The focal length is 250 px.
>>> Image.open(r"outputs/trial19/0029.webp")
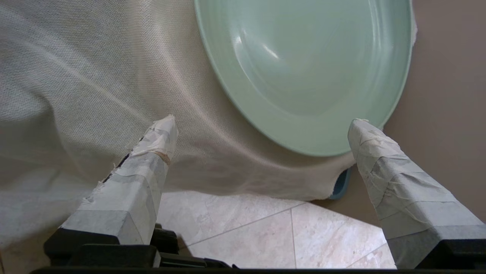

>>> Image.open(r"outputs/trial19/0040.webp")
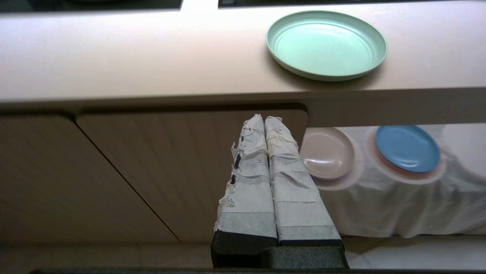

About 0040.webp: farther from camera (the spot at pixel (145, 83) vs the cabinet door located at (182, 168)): cabinet door located at (182, 168)
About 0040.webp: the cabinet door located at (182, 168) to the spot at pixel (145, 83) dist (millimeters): 204
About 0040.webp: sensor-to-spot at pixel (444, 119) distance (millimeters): 434
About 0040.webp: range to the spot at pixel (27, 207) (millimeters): 717
